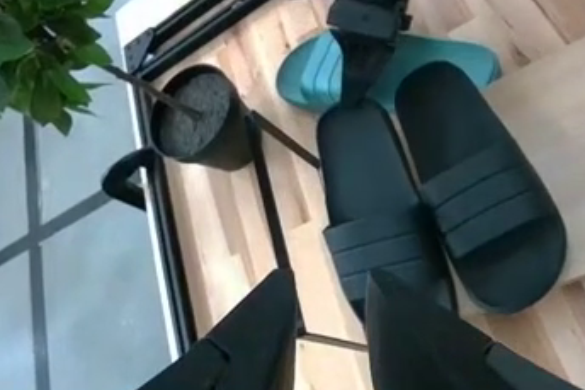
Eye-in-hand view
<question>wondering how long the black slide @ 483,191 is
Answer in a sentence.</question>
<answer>It measures roughly 239 mm.</answer>
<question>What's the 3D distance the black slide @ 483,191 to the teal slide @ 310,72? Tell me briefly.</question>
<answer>Estimated: 275 mm.</answer>
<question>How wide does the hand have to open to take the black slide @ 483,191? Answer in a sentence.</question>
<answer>My estimate is 85 mm.</answer>
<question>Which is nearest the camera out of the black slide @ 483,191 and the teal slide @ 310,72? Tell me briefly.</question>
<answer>Should be the black slide.</answer>
